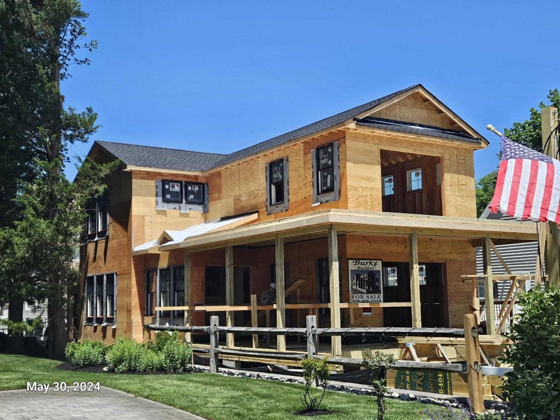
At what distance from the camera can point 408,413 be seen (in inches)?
387

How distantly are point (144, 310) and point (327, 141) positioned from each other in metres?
10.5

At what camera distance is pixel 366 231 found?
17.4m

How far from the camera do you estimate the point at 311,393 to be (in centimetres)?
1178

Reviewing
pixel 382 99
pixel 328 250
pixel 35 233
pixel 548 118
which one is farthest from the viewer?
pixel 35 233

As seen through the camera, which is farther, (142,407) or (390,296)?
(390,296)

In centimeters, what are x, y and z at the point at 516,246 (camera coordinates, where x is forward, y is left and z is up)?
(2981, -1096, -168)

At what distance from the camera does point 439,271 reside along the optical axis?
21.5 meters

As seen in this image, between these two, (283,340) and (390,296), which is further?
(390,296)

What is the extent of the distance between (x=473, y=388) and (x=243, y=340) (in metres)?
14.0

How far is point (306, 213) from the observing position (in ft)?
59.2

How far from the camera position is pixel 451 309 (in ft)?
69.3

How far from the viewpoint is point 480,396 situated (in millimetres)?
9844

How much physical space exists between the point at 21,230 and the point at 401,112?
1463 centimetres

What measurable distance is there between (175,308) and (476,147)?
11197 millimetres

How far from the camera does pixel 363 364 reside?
1070 cm

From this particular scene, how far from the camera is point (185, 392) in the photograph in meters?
12.4

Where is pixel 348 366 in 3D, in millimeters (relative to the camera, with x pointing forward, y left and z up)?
(17500, -1864, -4277)

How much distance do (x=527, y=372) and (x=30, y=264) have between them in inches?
816

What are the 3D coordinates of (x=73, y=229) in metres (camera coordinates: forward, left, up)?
(24.73, 7.96, -0.75)

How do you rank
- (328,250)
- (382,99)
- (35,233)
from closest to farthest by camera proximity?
(328,250) < (382,99) < (35,233)

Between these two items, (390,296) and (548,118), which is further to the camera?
(390,296)

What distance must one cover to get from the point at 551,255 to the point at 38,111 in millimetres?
23771
